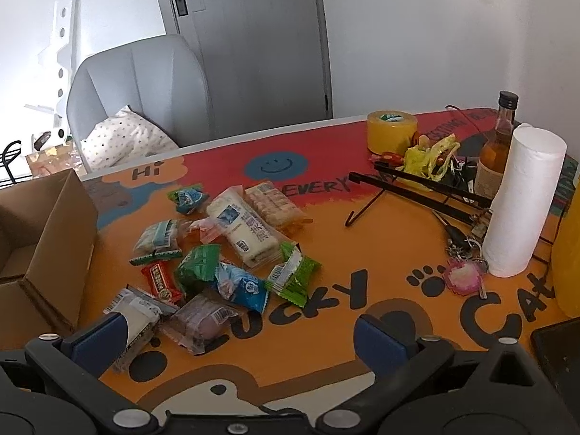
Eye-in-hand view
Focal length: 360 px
Q: If this photo were cut into a left photo and a right photo, which one, right or left, would the white paper roll mostly be missing from?
A: left
Q: Would the green snack packet at x=289, y=278 lead if the white paper roll and the green snack packet at x=289, y=278 got reeled in toward the camera together?
A: no
Q: To avoid crossing, the arm entering from the image's left edge should take which object, the blue packet at x=236, y=284 or the white paper roll?
A: the blue packet
Q: Suppose the image is rotated 180 degrees. Which of the white paper roll or the blue packet at x=236, y=284 would end up nearer the bottom edge?
A: the white paper roll
Q: To make the green snack packet at x=289, y=278 as far from the camera as the white paper roll, which way would the green snack packet at x=289, y=278 need to move, toward the camera or away from the camera?
A: toward the camera
